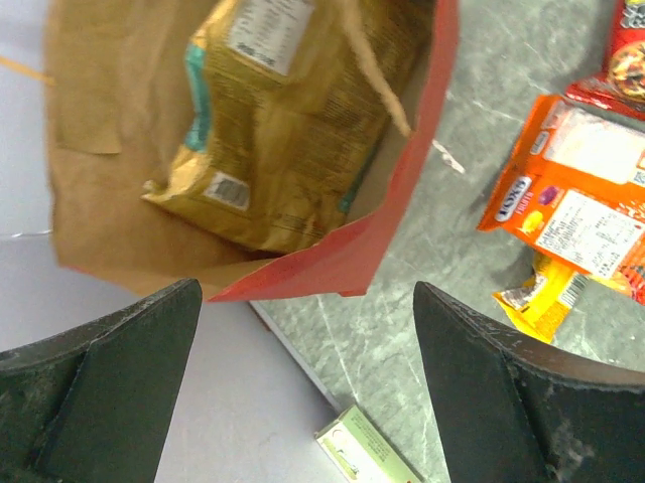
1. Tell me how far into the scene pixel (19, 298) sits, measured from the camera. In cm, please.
Around 32.9 centimeters
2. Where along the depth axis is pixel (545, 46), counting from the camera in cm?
Around 35.4 centimeters
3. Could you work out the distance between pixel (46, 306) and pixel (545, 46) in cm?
Around 50.1 centimeters
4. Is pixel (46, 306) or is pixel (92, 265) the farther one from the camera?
Pixel (46, 306)
